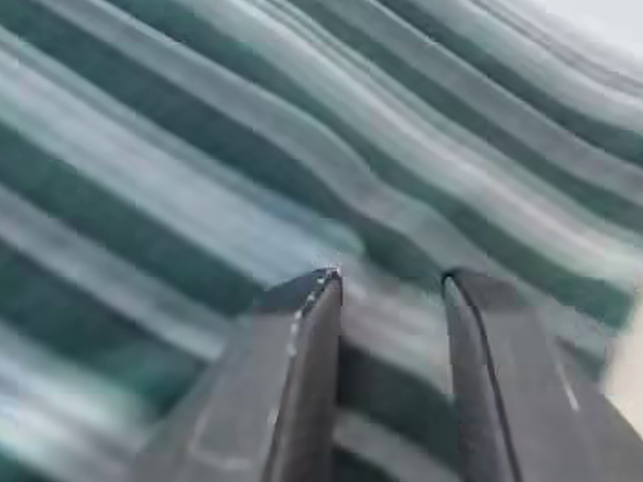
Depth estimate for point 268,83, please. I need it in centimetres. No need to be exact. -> About 12 cm
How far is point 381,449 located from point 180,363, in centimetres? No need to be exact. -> About 4 cm
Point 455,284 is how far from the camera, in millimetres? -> About 85 mm
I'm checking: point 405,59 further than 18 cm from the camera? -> No
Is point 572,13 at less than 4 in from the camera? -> No
